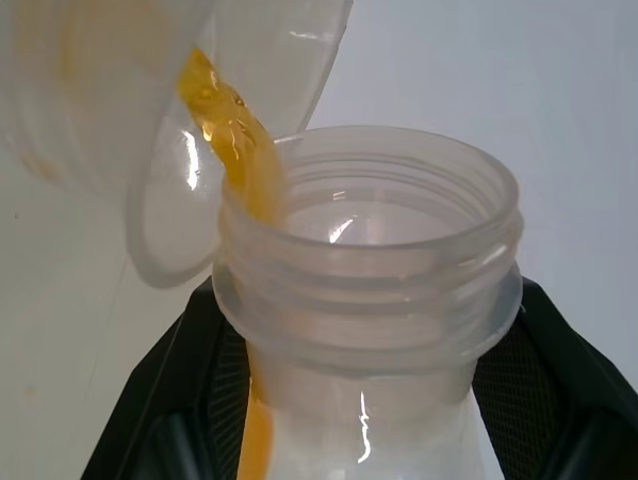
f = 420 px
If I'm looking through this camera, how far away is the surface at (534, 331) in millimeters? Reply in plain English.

69 millimeters, roughly.

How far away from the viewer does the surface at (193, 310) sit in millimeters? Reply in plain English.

I'd say 70 millimeters.

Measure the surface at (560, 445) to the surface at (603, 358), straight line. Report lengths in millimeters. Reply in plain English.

Best guess: 15 millimeters.

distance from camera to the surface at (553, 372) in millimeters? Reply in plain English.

64 millimeters or so.

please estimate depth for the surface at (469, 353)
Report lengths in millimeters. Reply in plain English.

It's about 72 millimeters away.

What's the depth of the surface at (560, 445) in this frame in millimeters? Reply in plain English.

63 millimeters or so.

